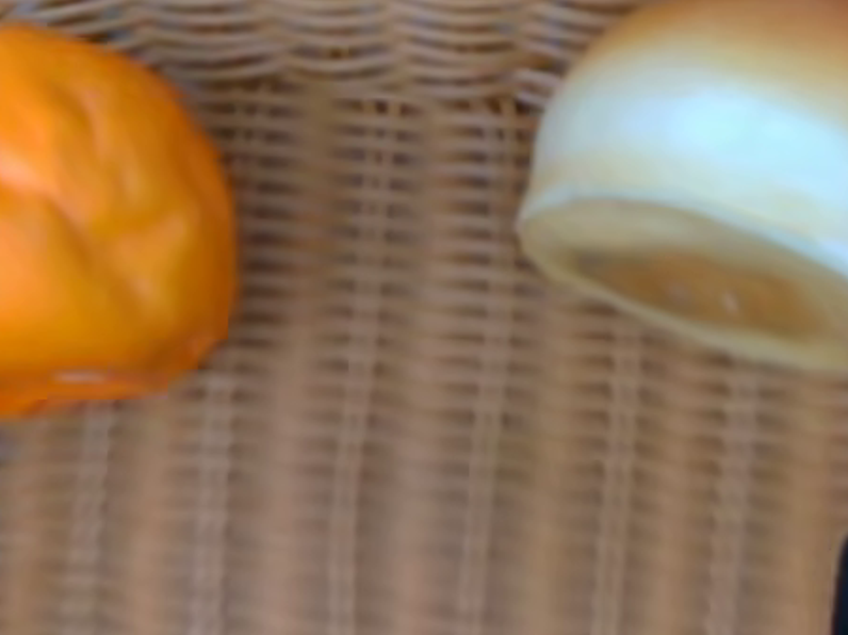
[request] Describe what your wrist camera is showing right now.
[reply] A tan woven surface, like wicker, fills most of the view. A shiny, dimpled orange object is cut off at the left edge, and a rounded cream and brown object with a flat underside is at the upper right. A bit of something dark shows at the lower right edge.
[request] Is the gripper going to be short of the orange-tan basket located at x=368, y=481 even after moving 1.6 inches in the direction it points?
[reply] yes
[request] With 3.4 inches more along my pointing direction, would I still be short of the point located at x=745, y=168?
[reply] no
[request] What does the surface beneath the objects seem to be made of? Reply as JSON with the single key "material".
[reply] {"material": "woven wicker"}
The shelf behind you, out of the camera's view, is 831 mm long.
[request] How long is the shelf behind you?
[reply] The shelf behind me is 831 mm long.
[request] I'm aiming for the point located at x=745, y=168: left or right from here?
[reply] right
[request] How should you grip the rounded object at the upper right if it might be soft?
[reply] Gently, by its sides, without squeezing.
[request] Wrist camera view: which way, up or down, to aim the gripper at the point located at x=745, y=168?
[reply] up
